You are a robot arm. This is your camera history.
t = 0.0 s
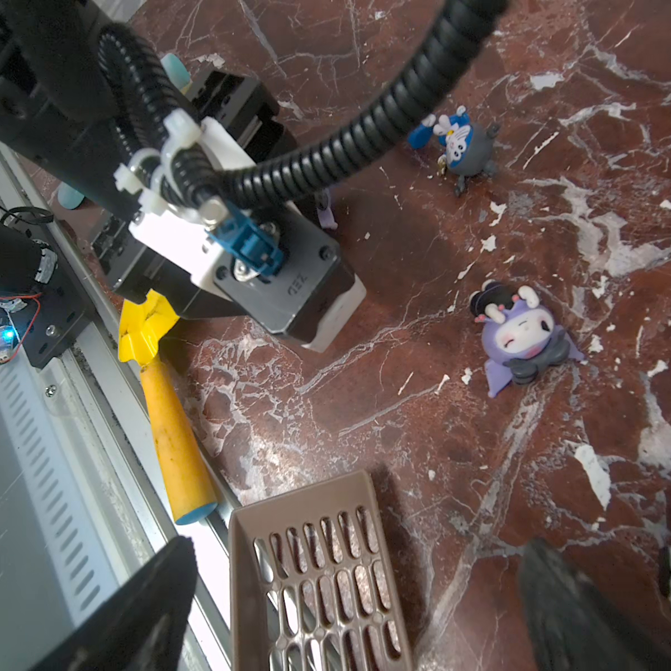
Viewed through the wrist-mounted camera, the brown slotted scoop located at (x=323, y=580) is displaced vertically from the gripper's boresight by 116 mm down.
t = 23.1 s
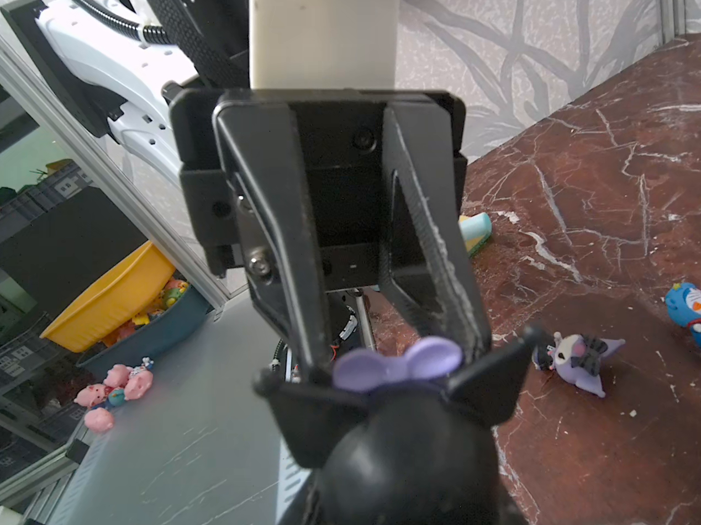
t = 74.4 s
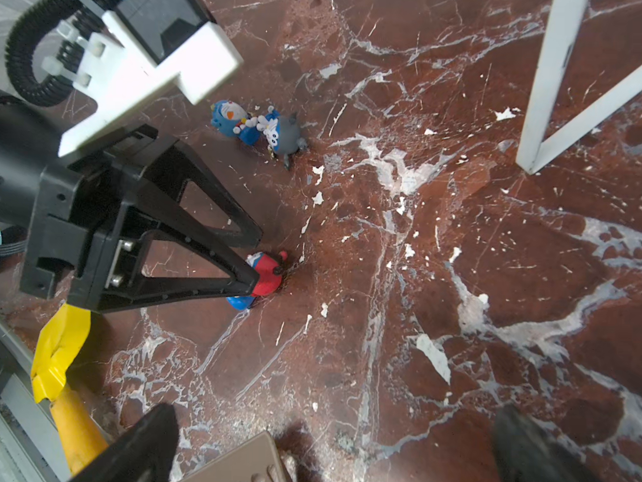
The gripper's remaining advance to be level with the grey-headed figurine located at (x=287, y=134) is 204 mm.
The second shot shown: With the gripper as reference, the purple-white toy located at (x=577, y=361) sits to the right.
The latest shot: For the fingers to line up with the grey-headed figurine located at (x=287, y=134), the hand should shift 31 mm to the left.
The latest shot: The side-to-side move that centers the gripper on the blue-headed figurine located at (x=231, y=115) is 85 mm to the left.
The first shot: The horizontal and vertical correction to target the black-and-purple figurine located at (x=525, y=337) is 85 mm to the right and 6 mm up.
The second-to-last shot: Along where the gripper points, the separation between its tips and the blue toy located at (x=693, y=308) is 176 mm.
